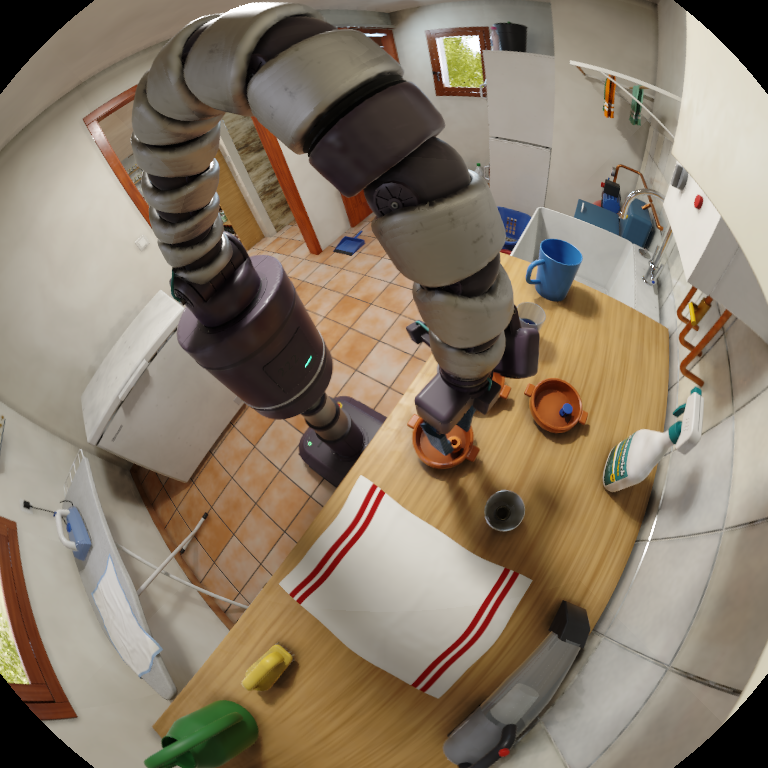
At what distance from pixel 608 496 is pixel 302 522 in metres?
1.421

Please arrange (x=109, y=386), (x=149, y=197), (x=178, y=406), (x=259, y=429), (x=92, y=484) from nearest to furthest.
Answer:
(x=149, y=197), (x=92, y=484), (x=109, y=386), (x=178, y=406), (x=259, y=429)

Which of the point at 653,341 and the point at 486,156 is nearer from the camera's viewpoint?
the point at 653,341

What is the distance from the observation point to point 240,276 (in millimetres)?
467

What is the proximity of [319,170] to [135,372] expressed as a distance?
1.495m

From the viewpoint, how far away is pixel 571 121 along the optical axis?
45.73 inches

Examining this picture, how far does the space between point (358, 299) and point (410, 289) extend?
402 millimetres

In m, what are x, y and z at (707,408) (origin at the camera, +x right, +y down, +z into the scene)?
(0.637, 0.048, 0.310)

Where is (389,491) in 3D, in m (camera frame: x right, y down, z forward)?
(0.011, 0.211, 0.542)

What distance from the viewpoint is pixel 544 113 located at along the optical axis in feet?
4.222

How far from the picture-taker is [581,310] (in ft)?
2.172

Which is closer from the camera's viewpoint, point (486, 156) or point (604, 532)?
point (604, 532)

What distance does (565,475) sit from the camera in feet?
1.581

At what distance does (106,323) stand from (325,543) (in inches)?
77.09

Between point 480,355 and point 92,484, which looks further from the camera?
point 92,484

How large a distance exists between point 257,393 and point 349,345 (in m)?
1.331

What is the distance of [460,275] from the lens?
0.175m

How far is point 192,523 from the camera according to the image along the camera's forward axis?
148.2cm

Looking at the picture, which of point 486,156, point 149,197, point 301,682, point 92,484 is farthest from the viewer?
point 486,156

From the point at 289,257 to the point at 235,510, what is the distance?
94.16 inches

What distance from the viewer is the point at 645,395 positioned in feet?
1.671

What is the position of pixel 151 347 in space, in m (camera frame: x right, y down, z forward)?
(-1.149, -0.180, 1.103)

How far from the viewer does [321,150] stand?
0.411ft
